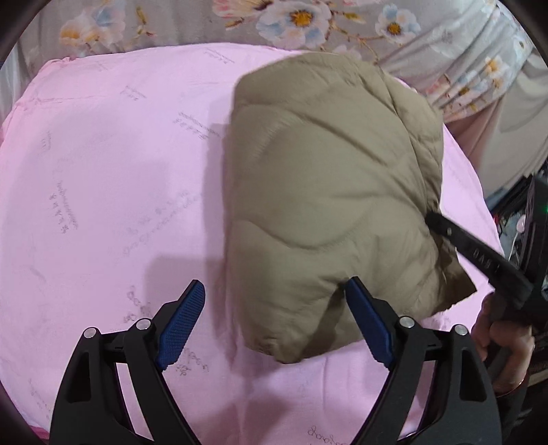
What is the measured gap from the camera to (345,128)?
129 mm

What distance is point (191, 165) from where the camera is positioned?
0.254 m

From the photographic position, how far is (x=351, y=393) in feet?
0.521

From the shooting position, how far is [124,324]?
150 millimetres

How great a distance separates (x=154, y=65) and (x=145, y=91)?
0.410 feet

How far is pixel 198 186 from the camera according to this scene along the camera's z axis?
24.2cm

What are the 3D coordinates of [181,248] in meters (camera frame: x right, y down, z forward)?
(-0.095, 0.027, 0.203)

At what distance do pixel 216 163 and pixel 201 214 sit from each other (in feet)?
0.258

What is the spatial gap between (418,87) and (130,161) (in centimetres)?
94.4

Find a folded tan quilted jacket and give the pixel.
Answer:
(329, 192)

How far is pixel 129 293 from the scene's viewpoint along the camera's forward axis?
16.6 cm

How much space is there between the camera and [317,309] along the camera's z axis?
0.358ft

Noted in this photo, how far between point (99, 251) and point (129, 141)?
177 mm

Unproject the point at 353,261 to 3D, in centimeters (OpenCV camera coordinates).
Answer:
(4.5, 2.2, 11.2)

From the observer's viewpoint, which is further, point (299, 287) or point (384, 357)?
point (299, 287)

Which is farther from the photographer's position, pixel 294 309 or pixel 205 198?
pixel 205 198

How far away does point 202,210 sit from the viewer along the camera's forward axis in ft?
0.751

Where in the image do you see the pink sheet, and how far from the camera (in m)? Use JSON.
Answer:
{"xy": [103, 192], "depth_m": 0.207}
